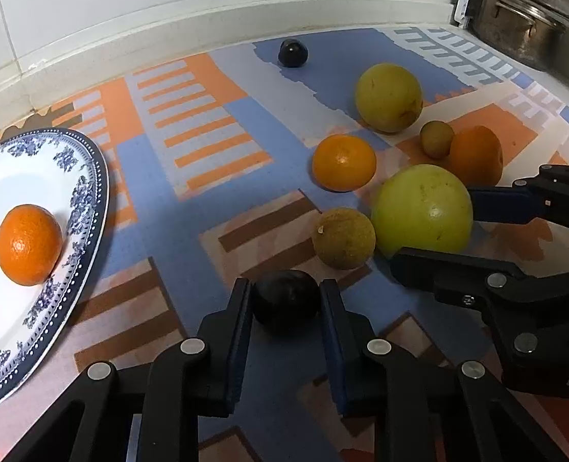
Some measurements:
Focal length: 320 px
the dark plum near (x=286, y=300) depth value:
11 centimetres
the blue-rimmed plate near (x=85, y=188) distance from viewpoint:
15 centimetres
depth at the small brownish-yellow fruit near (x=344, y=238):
13 centimetres
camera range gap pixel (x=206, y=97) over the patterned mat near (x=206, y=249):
8 centimetres
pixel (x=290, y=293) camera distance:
11 centimetres
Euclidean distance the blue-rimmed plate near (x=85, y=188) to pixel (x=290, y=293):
13 centimetres
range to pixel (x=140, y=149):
19 centimetres
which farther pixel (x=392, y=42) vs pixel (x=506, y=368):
pixel (x=392, y=42)
